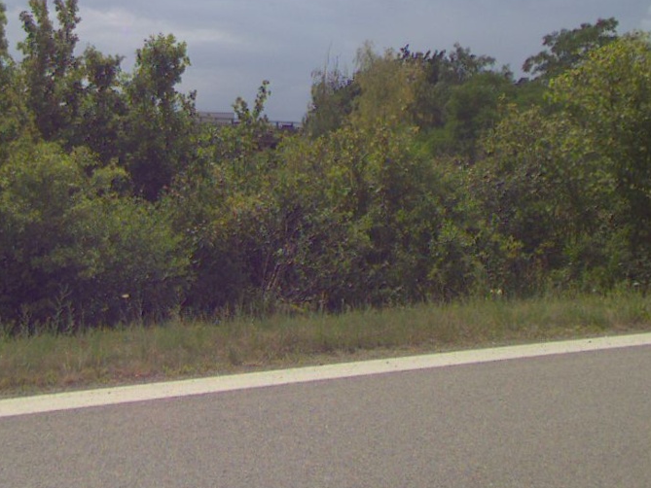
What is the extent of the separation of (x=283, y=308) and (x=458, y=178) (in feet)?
15.5

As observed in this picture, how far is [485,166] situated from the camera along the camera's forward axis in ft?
58.5

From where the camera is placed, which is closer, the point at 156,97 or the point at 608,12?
the point at 156,97

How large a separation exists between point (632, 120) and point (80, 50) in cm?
994

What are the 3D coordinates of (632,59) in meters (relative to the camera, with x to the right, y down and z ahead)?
(5.55, -3.33, 18.85)

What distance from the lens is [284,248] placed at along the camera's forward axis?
15208 millimetres

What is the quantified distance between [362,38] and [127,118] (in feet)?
180

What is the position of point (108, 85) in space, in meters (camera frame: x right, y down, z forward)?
(-3.86, -2.71, 16.63)

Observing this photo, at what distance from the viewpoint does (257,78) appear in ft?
56.2

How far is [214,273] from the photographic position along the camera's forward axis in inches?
531

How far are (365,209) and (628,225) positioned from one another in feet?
21.1

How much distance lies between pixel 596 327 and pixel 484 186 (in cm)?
942

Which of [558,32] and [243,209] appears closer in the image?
[243,209]

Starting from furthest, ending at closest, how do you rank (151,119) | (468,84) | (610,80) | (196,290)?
(468,84) → (610,80) → (151,119) → (196,290)

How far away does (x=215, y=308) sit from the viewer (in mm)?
12517

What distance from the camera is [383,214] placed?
1618cm

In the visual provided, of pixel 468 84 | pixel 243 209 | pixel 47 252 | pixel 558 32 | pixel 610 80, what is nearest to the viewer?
pixel 47 252

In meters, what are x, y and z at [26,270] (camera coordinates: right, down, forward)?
(-3.58, 0.34, 11.20)

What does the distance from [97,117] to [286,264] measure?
15.2ft

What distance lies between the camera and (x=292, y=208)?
49.8 ft

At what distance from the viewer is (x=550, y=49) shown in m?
68.2

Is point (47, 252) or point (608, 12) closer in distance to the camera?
point (47, 252)

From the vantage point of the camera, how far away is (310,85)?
75749 mm
